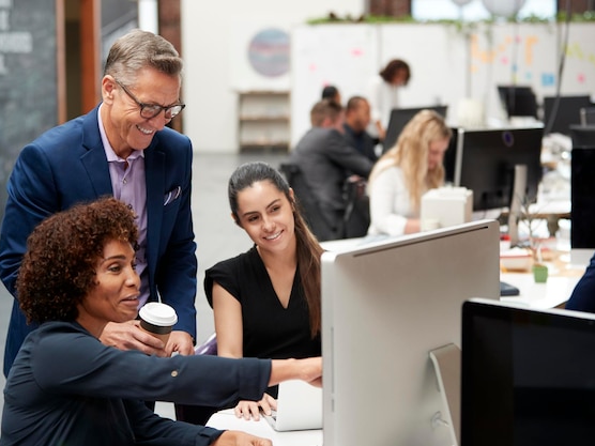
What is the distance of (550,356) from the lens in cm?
150

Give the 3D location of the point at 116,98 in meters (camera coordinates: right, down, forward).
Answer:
(-0.44, -0.30, 2.58)

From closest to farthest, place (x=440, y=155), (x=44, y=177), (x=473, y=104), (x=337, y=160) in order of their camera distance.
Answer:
1. (x=44, y=177)
2. (x=440, y=155)
3. (x=337, y=160)
4. (x=473, y=104)

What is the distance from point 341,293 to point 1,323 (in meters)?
5.05

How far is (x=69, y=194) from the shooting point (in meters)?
2.65

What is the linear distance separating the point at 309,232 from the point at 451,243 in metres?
1.07

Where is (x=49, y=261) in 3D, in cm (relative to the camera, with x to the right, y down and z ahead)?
(-47, 7, 201)

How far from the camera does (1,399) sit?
4.98 meters

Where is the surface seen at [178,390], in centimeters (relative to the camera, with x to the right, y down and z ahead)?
(-22, 31, 195)

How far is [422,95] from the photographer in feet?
41.9

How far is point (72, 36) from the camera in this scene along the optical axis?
16933 millimetres

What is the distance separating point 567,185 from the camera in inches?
269

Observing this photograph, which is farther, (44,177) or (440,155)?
(440,155)

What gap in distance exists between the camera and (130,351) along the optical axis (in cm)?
199

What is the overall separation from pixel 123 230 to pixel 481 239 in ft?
2.31

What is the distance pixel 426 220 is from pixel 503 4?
21.9ft

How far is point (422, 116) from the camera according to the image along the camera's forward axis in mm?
5369

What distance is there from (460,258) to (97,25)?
1178 cm

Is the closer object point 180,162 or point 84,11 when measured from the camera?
point 180,162

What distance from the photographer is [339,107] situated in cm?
862

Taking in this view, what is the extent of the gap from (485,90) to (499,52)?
47 centimetres

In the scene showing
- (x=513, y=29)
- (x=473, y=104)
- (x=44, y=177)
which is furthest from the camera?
(x=513, y=29)

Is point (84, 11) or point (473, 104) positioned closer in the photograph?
point (473, 104)
